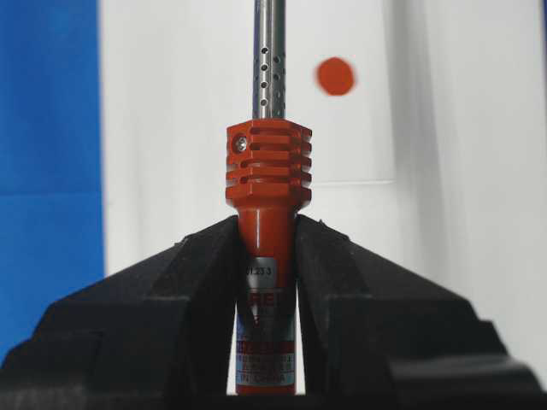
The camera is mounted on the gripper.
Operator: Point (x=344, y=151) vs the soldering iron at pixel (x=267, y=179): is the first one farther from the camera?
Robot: Yes
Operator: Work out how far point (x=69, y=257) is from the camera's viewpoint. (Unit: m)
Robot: It's 0.27 metres away.
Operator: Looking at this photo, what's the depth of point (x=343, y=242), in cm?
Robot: Estimated at 12 centimetres.
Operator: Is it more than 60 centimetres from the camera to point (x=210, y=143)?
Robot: No
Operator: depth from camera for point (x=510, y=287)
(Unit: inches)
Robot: 11 inches.
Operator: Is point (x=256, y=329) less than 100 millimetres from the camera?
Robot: No
